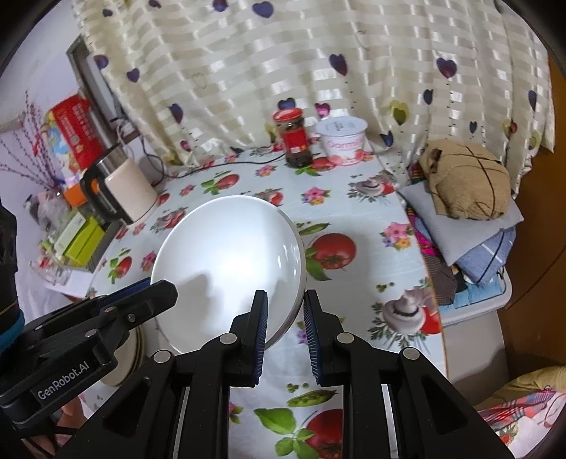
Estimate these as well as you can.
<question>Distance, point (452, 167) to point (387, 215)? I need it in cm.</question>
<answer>29 cm.</answer>
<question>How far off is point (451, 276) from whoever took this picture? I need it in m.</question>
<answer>0.47 m.</answer>
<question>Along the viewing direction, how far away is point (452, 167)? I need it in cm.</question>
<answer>39 cm.</answer>
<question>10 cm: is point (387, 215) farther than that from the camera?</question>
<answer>Yes.</answer>
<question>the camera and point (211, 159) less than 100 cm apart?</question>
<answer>Yes.</answer>
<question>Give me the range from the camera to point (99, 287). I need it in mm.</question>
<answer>419 mm.</answer>
